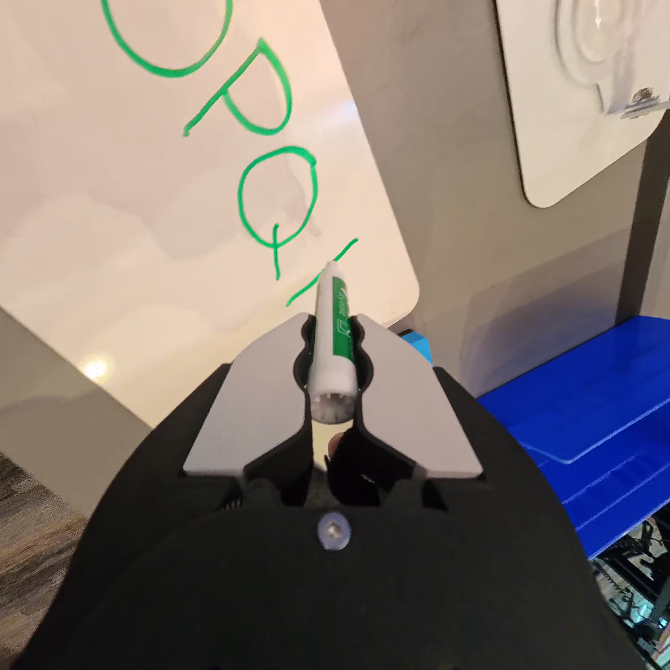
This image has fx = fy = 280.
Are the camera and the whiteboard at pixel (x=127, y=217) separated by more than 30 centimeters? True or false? false
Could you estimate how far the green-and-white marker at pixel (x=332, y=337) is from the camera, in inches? 4.2 inches
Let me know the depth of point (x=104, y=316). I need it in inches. 6.6 inches
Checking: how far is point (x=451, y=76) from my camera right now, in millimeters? 188 millimeters
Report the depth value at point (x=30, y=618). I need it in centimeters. 108.5 centimeters
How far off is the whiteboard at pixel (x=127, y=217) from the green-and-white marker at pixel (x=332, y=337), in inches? 5.5 inches
